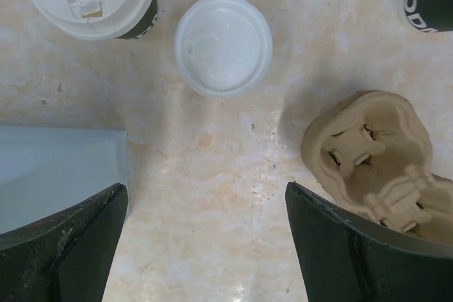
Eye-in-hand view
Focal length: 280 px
Operator: What distance separates the brown cup carrier seen at (366, 146) from the camera (cm)? Tell me briefly.
Robot: Estimated at 30.2 cm.
Operator: How far is the brown cup carrier seen at (366, 146) laterally from where the fingertips are (cm)? Tell me briefly.
Robot: Just about 17.2 cm right.
Operator: Is it a move to the right to line the TCP up with the white lid seen at (223, 35)? True or false?
Robot: True
Operator: how far in front of the tool tip is the white lid seen at (223, 35), along the approach
Measure in cm. Tell me briefly.
Robot: 17.4 cm in the pointing direction.
